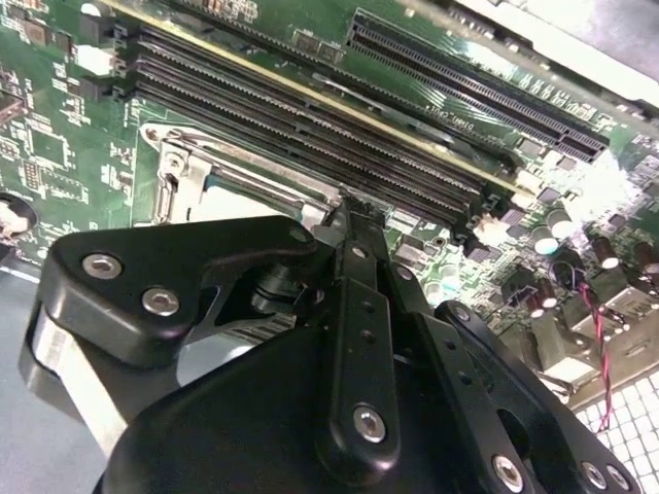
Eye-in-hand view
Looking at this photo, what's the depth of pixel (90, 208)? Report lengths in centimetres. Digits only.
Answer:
19.6
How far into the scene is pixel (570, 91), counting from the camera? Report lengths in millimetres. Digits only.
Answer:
127
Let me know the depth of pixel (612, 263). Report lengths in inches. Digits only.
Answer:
6.1
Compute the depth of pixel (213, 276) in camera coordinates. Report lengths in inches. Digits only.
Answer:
3.4
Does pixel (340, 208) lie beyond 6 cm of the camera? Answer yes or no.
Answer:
Yes.
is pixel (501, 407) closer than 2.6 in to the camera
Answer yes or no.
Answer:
No.
